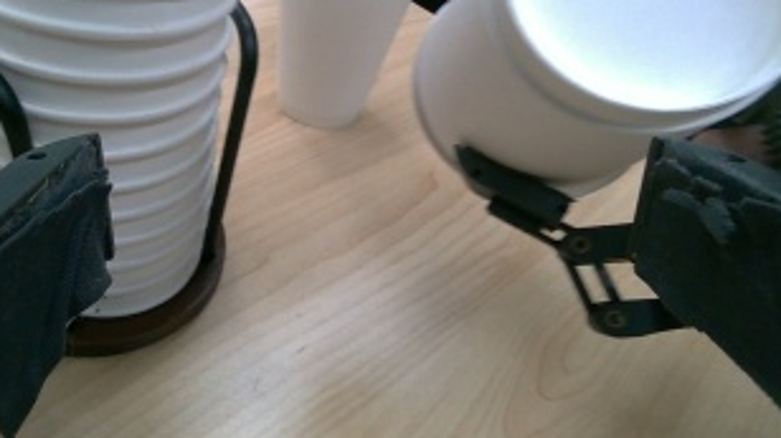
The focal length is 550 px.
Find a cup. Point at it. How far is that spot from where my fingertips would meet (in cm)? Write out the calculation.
Where the fingertips would meet: at (363, 156), depth ≈ 11.2 cm
Cup: at (348, 39), depth ≈ 32.2 cm
Forward = object depth - fingertip depth = 32.2 - 11.2 = 21.0 cm
Right of the fingertips ≈ 1.0 cm
Down from the fingertips ≈ -6.5 cm
Straight-line distance = √(forward² + right² + down²) = √(21.0² + 1.0² + (-6.5)²) = 22.0 cm
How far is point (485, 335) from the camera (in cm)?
26.4
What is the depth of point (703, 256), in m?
0.081
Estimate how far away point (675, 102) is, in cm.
12.6
